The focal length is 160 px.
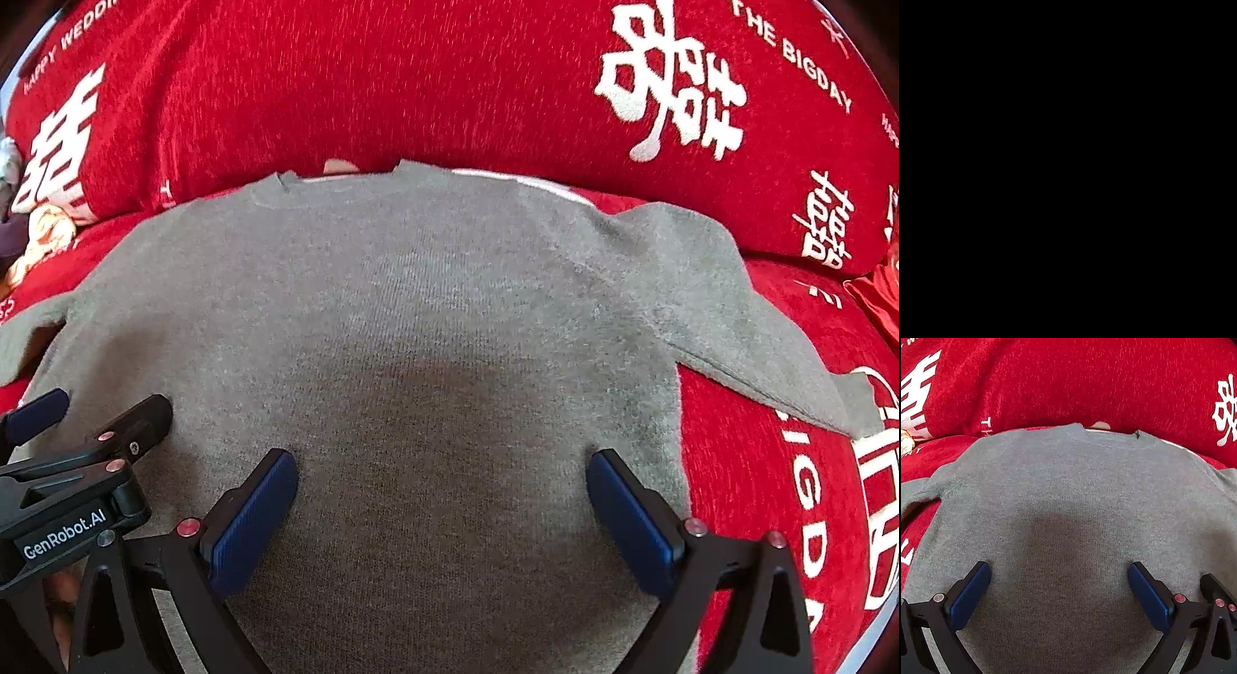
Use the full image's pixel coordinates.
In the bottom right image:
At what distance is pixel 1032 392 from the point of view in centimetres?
24.6

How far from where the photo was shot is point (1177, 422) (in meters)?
0.25

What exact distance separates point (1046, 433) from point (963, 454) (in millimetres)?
140

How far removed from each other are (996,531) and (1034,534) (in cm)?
3.2

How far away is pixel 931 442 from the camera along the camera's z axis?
0.962 feet

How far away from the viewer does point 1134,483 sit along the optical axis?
0.17 meters

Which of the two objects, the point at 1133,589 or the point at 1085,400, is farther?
the point at 1085,400

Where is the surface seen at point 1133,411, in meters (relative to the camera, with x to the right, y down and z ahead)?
(0.123, -0.177, 0.254)

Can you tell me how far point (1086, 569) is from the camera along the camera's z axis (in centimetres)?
10.6

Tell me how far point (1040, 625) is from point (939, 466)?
0.33 meters

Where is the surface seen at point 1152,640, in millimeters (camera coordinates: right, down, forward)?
(57, 86, 70)

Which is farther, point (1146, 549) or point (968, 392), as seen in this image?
point (968, 392)

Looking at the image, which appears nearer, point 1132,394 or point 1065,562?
point 1065,562

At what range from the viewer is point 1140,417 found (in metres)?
0.26

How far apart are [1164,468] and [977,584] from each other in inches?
9.66

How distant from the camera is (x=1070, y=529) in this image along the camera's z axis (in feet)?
0.42

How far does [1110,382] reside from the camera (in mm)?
220

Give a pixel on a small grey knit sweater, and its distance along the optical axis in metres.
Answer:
[1070, 493], 0.155 metres
